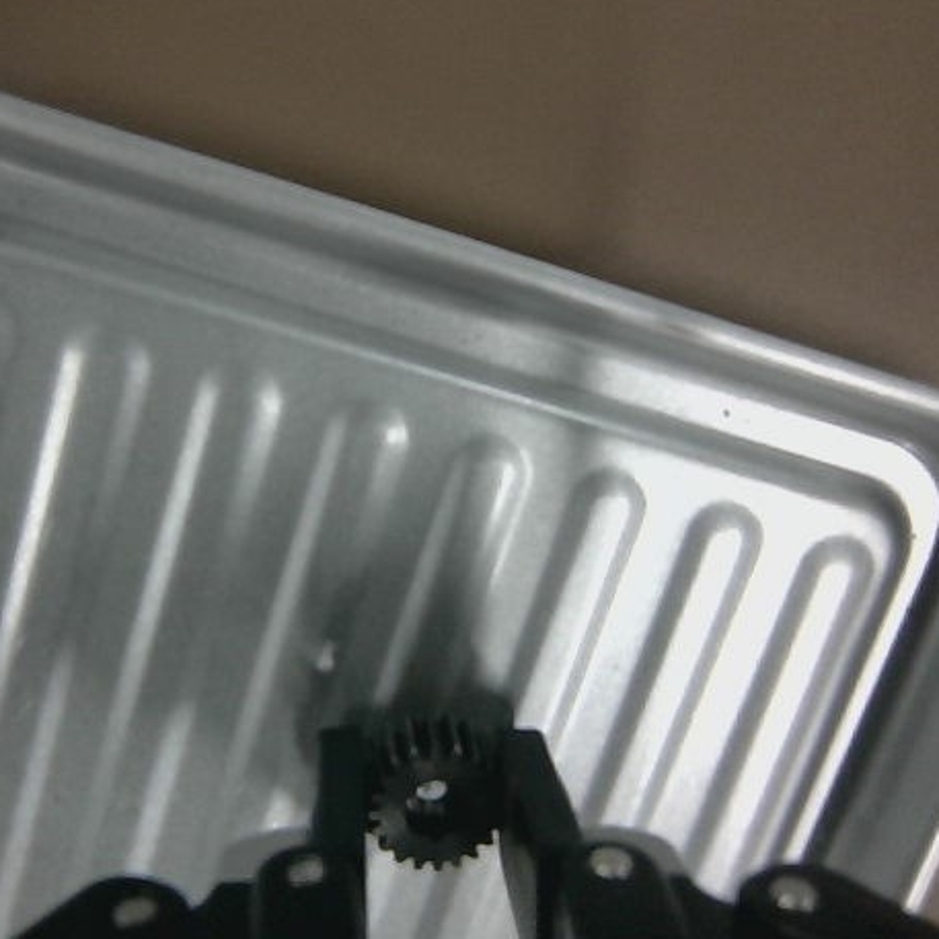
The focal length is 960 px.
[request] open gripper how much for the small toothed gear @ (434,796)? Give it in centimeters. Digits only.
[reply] 1.8
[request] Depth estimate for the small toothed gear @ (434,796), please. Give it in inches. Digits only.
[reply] 5.6
